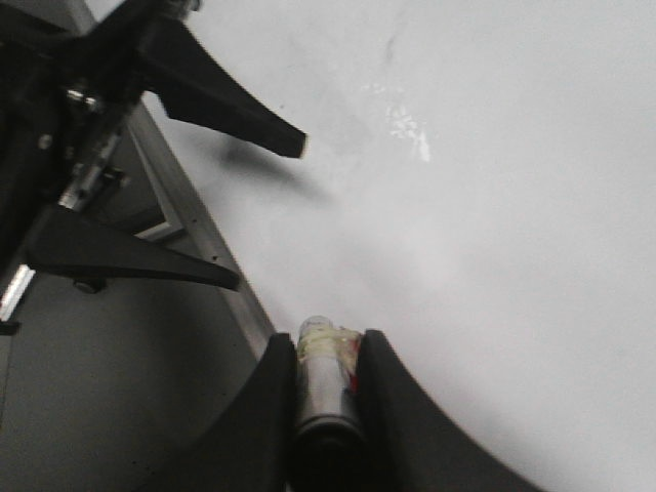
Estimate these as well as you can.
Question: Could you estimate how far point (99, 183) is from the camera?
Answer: It's about 19.9 cm away.

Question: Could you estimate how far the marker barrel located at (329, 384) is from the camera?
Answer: It's about 9.6 cm away.

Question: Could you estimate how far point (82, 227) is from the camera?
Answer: It's about 17.6 cm away.

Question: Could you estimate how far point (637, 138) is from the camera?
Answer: It's about 18.6 cm away.

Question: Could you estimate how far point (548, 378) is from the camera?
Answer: It's about 19.5 cm away.

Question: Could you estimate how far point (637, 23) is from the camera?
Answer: It's about 19.1 cm away.

